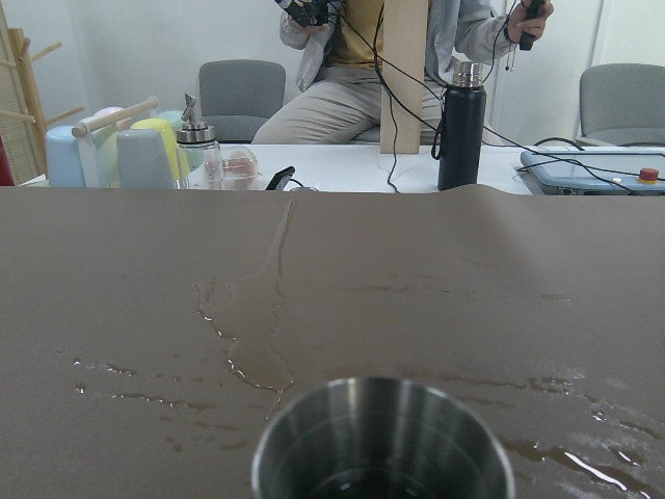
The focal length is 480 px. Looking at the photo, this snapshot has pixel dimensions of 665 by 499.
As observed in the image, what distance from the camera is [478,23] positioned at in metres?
1.43

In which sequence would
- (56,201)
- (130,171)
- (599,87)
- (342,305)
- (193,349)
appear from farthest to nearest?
(599,87)
(130,171)
(56,201)
(342,305)
(193,349)

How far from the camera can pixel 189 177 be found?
648mm

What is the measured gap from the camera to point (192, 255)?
17.24 inches

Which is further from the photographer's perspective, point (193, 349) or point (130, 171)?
point (130, 171)

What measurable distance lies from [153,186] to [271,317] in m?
0.40

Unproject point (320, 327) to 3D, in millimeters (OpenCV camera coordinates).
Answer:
(-9, 52, 332)

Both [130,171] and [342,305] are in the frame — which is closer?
[342,305]

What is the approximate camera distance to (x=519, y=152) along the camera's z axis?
1163mm

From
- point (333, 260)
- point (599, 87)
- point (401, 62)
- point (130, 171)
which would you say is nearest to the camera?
point (333, 260)

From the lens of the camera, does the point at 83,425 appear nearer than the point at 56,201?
Yes

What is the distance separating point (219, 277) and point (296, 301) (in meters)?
0.08

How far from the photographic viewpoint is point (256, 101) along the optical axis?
7.383 ft

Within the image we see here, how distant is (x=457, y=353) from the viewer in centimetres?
30.5

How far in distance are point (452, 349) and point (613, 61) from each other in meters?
2.53

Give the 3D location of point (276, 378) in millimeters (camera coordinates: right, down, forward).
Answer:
(-33, 75, 286)

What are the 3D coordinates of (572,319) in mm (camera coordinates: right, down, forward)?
(167, 47, 338)

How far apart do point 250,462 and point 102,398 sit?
0.330 ft

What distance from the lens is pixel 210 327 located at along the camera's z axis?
334mm

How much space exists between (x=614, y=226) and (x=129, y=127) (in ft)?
2.18

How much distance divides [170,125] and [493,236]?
511 millimetres

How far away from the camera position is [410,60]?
1081mm

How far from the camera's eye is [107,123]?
0.68 meters
